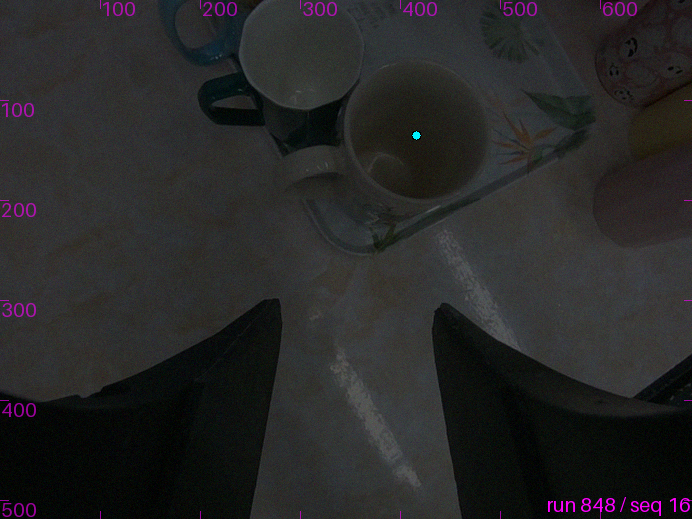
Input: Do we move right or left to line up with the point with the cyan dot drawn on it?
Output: right
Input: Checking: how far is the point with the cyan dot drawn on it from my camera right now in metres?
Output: 0.330m
